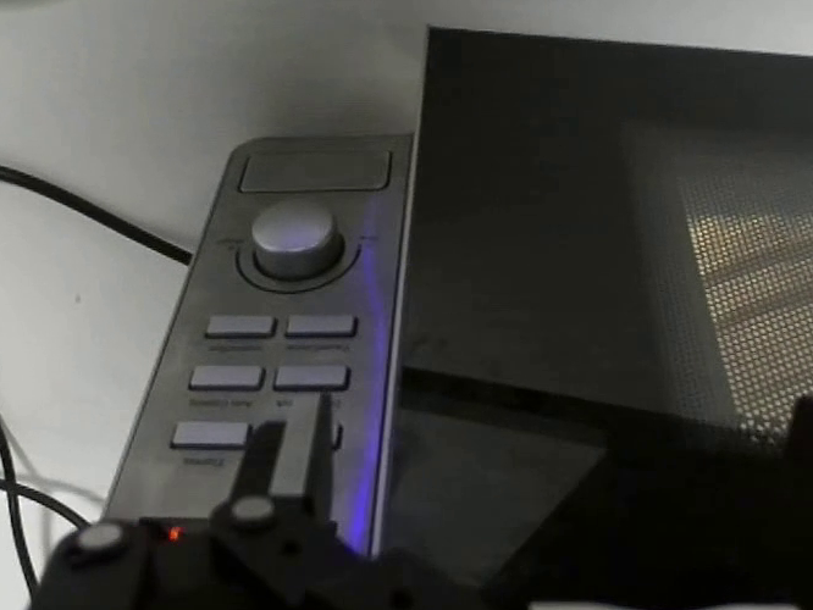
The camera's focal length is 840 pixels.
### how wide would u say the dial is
My estimate is 0.032 meters.

